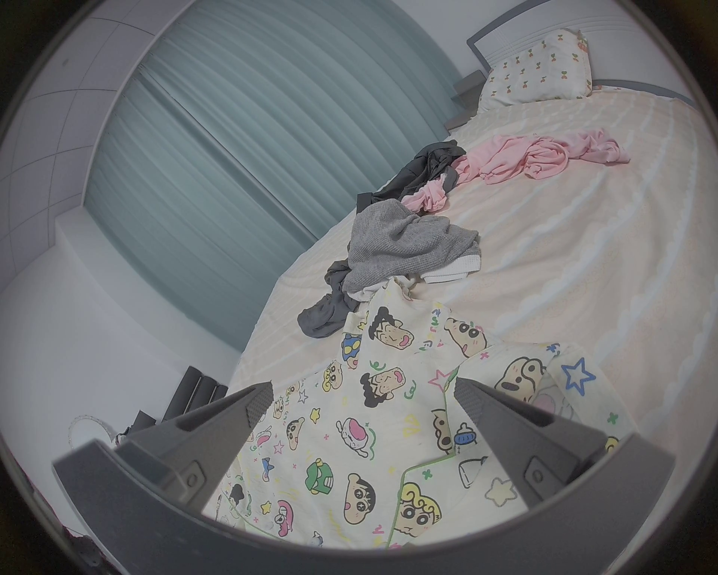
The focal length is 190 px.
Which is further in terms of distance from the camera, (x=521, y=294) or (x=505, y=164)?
(x=505, y=164)

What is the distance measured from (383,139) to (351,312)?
4.403 ft

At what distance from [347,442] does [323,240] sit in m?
1.000

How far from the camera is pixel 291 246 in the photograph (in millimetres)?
1474

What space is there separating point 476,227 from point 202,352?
2462 millimetres

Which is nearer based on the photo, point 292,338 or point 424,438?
point 424,438

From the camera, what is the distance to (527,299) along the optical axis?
15.5 cm

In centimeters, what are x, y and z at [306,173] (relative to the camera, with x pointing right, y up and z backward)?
(-36.6, 78.8, -120.3)

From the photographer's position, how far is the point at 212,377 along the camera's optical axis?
5.348 ft

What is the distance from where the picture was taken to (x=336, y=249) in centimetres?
74.7

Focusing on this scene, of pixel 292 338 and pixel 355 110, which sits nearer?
pixel 292 338

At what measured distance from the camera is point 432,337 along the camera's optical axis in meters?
0.204

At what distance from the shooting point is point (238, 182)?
3.834 ft

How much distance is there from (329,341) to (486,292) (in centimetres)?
27.6

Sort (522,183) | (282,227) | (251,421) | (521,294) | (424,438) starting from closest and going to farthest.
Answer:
1. (251,421)
2. (424,438)
3. (521,294)
4. (522,183)
5. (282,227)

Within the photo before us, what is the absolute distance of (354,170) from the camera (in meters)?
1.226

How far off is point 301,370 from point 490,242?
0.391 m

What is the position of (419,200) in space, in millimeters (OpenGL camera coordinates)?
(130, 188, -387)

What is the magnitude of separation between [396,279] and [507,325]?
136mm

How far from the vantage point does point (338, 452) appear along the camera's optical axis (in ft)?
0.600

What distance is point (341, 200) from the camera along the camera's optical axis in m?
1.325

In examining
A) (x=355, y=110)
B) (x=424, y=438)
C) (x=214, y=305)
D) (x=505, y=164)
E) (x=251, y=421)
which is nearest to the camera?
(x=251, y=421)

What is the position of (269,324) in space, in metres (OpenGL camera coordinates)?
(-0.360, -0.148, -0.729)
